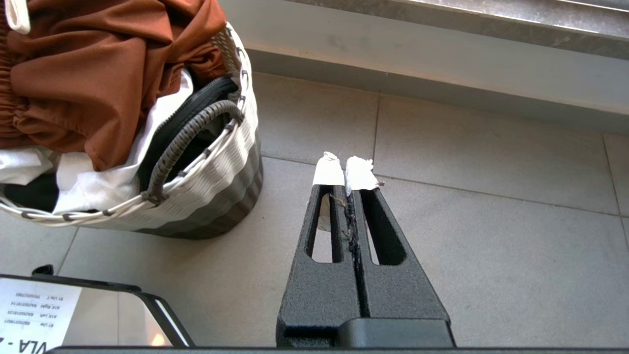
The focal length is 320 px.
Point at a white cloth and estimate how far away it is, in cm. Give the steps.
Position in the image: (25, 162)
Opposite edges: (26, 147), (26, 184)
Span in the image = 184 - 147 = 37 px
True span ~ 4.0 cm
Depth = focal length * true span / span in the image = 320 * 4.0 / 37 = 34.6 cm
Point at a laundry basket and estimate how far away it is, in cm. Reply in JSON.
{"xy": [190, 208], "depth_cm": 43.0}
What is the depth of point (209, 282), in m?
0.643
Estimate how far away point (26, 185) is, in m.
0.349
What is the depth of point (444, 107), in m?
0.839
